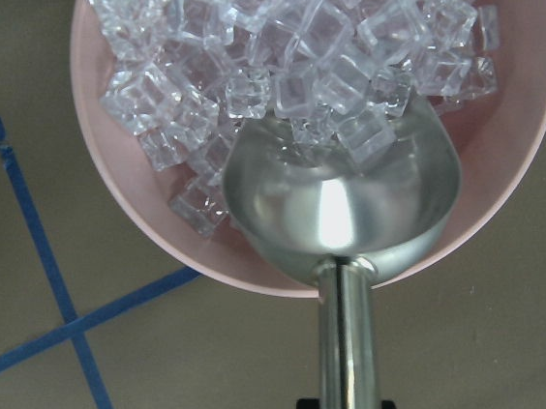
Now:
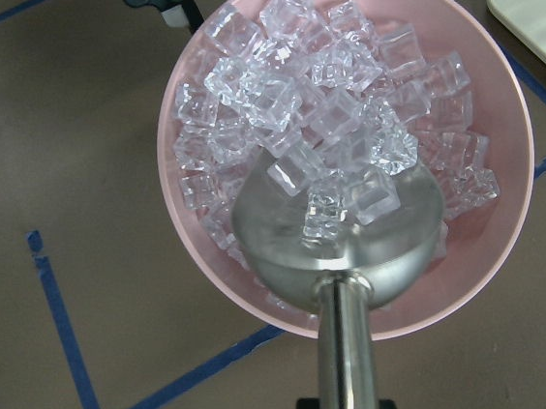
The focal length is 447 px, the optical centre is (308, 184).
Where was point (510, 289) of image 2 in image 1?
[503, 232]
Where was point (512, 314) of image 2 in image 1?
[499, 259]
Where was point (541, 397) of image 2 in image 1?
[509, 344]
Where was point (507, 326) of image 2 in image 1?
[491, 270]
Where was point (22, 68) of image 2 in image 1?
out of view
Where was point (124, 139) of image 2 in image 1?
hidden
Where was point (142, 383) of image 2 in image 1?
[112, 285]
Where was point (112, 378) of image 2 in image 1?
[83, 277]
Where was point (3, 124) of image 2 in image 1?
out of view
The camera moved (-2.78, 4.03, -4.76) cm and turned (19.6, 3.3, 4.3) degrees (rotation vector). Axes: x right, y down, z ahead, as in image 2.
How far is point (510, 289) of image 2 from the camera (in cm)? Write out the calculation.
Match in image 1: (503, 232)
Lens distortion: small
Corrected for the turn = (503, 232) rotated by (-19.6, -3.3, -4.3) degrees = (499, 380)
Parallax in y = 380 - 289 = 91 px
Pixels from centre = 380 - 184 = 196 px
Depth = (focal length * move down - pixels from centre * move ahead) / parallax = (447 * 4.03 - 196 * (-4.76)) / 91 = (1801.41 - (-932.96)) / 91 = 2734.37 / 91 = 30.0 cm
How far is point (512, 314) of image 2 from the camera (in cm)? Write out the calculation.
Match in image 1: (499, 259)
Lens distortion: small
Corrected for the turn = (499, 259) rotated by (-19.6, -3.3, -4.3) degrees = (501, 413)
Parallax in y = 413 - 314 = 99 px
Pixels from centre = 413 - 184 = 229 px
Depth = (focal length * move down - pixels from centre * move ahead) / parallax = (447 * 4.03 - 229 * (-4.76)) / 99 = (1801.41 - (-1090.04)) / 99 = 2891.45 / 99 = 29.2 cm
